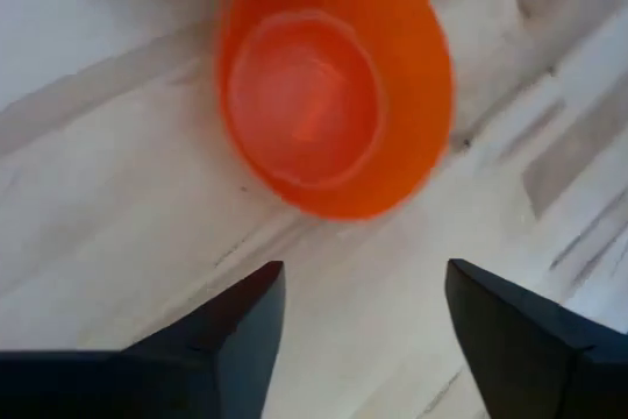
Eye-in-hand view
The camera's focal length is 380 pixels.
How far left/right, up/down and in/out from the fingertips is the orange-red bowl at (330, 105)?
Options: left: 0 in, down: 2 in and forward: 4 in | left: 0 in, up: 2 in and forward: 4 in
left: 0 in, up: 2 in and forward: 4 in
